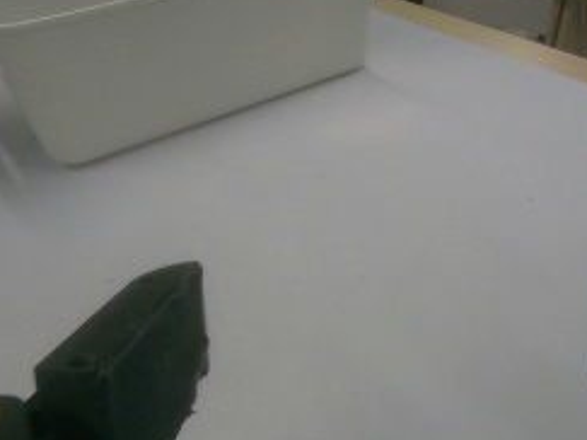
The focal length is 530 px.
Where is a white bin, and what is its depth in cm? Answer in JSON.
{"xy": [136, 49], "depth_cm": 32.6}
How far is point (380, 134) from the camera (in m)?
0.373
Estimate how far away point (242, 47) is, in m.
0.368
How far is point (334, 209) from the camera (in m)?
0.310
